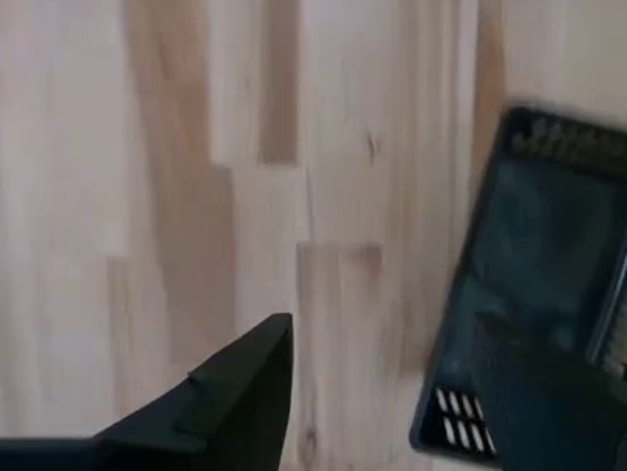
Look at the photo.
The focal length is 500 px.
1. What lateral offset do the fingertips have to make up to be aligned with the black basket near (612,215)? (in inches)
5.1 in to the right
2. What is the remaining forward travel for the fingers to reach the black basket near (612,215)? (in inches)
5.9 in
